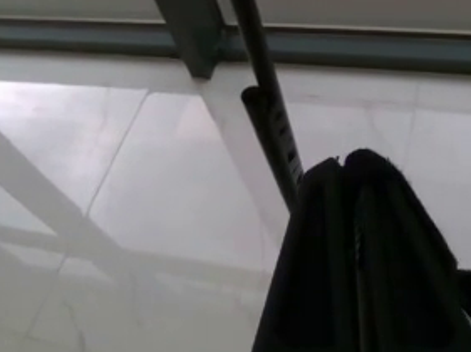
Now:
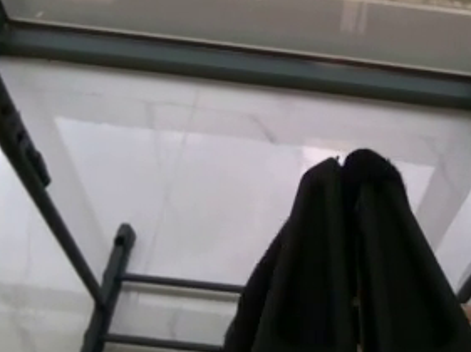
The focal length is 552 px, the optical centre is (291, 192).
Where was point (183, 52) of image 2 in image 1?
[400, 45]
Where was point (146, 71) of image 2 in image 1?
[360, 67]
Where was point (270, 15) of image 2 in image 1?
out of view
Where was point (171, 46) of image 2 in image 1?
[387, 39]
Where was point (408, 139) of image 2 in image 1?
out of view
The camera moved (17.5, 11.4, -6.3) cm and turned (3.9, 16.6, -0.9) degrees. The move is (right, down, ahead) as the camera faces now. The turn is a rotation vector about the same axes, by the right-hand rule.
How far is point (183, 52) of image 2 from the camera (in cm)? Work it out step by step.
Same point in image 1: (400, 45)
Lens distortion: small
Corrected for the turn = (400, 45) rotated by (-3.9, -16.6, 0.9) degrees = (240, 87)
Parallax in x = 240 − 183 = 57 px
Pixels from centre = 240 − 291 = -51 px
Depth = (focal length × move right − pixels from centre × move ahead) ÷ parallax = (552 × 17.5 − (-51) × (-6.3)) ÷ 57 = (9660 − 321.3) ÷ 57 = 9338.7 ÷ 57 = 163.8 cm
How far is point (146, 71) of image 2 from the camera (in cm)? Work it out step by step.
Same point in image 1: (360, 67)
Lens distortion: small
Corrected for the turn = (360, 67) rotated by (-3.9, -16.6, 0.9) degrees = (201, 105)
Parallax in x = 201 − 146 = 55 px
Pixels from centre = 201 − 291 = -90 px
Depth = (focal length × move right − pixels from centre × move ahead) ÷ parallax = (552 × 17.5 − (-90) × (-6.3)) ÷ 55 = (9660 − 567) ÷ 55 = 9093 ÷ 55 = 165.3 cm
